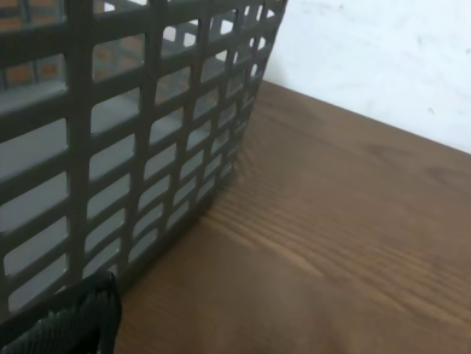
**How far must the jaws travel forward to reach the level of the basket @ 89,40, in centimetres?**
The basket @ 89,40 is 5.5 centimetres ahead.

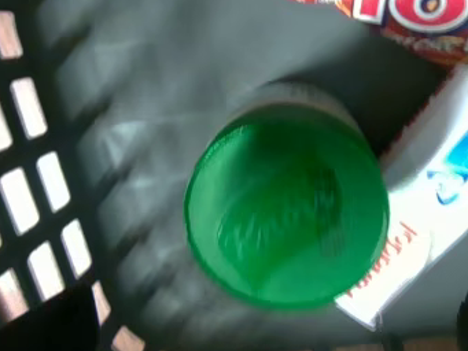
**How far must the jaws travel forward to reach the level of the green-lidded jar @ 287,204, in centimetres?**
The green-lidded jar @ 287,204 is 4.3 centimetres ahead.

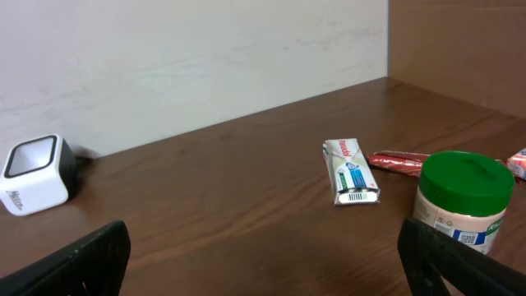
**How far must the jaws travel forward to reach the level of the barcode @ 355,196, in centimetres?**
The barcode @ 355,196 is 19.5 centimetres ahead.

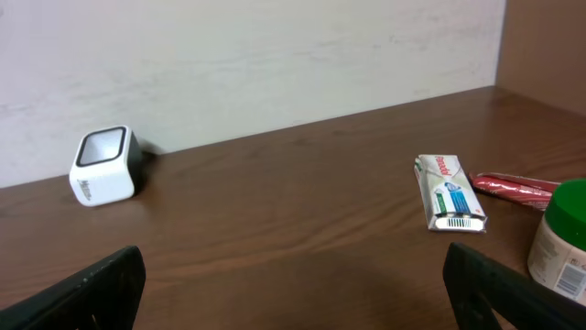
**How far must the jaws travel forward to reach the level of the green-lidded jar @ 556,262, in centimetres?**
The green-lidded jar @ 556,262 is 10.3 centimetres ahead.

